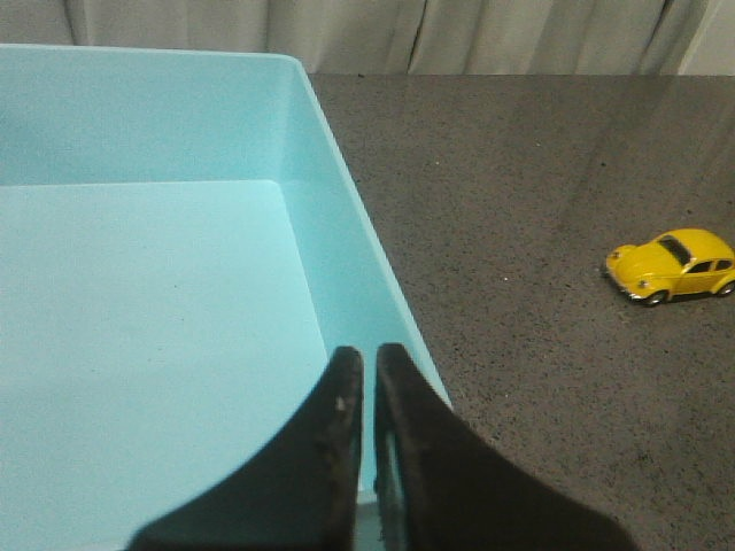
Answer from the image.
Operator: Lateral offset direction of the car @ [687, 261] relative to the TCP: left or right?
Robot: I'd say right.
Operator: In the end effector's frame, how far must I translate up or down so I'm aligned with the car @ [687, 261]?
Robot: It's 7.9 centimeters down in the gripper's frame.
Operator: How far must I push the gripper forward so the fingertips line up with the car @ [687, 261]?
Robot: About 28.4 centimeters, forward only.
